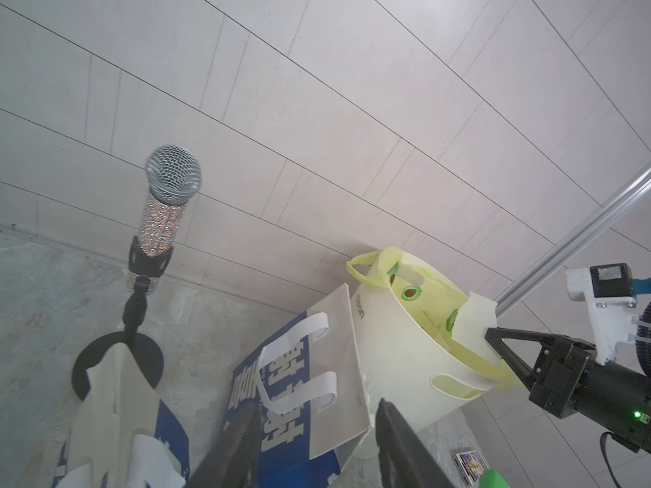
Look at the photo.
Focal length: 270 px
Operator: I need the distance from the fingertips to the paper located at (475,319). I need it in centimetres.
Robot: 36.4
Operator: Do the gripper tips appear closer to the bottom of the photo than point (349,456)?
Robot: no
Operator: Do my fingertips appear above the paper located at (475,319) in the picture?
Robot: no
